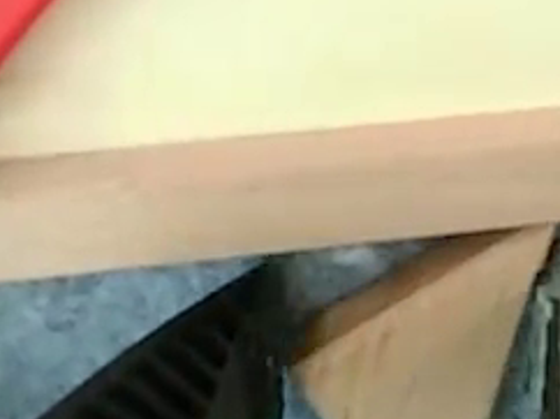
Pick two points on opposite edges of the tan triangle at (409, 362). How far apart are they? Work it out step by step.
Real size ≈ 2.3 cm
Endpoints: (308, 327), (495, 393)
Size in the image = √((495 − 308)² + (393 − 327)²) = 198 px
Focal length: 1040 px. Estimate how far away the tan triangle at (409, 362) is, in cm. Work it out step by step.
Depth = focal length × real size / size in the image = 1040 × 2.3 / 198 = 12.1 cm
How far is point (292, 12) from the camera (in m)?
0.102
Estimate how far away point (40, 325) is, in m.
0.116
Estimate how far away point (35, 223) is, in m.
0.101
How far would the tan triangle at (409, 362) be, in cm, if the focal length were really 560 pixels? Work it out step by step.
Depth = focal length × real size / size in the image = 560 × 2.3 / 198 = 6.5 cm
